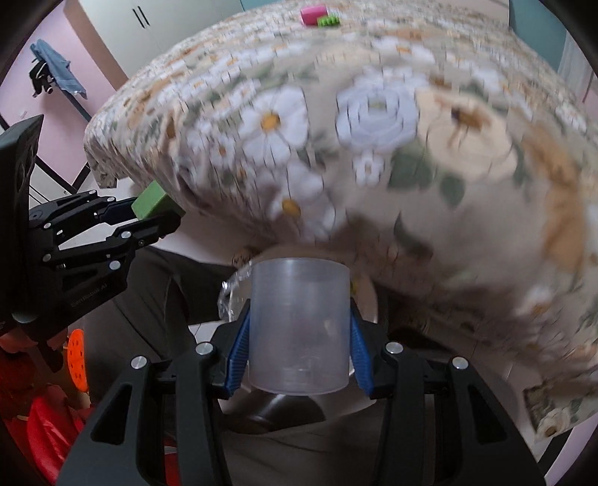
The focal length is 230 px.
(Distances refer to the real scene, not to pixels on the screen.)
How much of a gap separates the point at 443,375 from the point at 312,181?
0.15m

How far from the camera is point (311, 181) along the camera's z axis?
16.6cm

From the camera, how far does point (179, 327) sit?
309 mm

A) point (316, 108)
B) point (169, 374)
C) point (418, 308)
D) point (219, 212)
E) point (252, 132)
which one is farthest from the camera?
point (418, 308)

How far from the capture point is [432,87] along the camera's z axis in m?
0.13

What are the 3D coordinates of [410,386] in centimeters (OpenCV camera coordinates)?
(3.4, 4.3, 5.6)

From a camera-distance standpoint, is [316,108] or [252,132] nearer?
[316,108]

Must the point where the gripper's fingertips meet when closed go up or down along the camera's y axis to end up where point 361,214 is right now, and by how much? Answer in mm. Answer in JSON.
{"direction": "up", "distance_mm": 61}

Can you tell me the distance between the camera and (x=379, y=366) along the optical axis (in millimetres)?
70

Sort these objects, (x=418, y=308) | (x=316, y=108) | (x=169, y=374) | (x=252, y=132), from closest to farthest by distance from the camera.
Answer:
(x=169, y=374), (x=316, y=108), (x=252, y=132), (x=418, y=308)

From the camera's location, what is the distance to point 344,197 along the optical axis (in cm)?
15.7

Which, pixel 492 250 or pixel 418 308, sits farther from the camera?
pixel 418 308

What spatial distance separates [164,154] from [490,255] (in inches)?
14.93

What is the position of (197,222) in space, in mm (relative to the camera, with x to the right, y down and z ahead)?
(-414, -103, 840)

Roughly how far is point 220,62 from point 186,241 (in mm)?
706

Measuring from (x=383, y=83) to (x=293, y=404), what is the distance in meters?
0.61

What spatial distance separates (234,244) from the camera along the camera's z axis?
0.77 metres

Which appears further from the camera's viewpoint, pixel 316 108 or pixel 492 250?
pixel 316 108

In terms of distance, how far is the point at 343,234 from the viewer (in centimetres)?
17.7

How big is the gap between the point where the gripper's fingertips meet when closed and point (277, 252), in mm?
271

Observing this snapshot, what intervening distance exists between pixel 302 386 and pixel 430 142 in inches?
6.00

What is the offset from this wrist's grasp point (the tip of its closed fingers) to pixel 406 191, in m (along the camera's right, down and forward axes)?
(0.065, -0.073, 0.001)

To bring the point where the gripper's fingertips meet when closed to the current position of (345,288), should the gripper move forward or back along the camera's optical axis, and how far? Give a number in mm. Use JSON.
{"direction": "back", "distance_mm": 32}

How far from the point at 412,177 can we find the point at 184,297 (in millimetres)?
379

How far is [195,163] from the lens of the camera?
237 millimetres

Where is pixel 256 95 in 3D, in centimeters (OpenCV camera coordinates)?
(-4.2, -14.5, 17.9)

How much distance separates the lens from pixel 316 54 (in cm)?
17.7
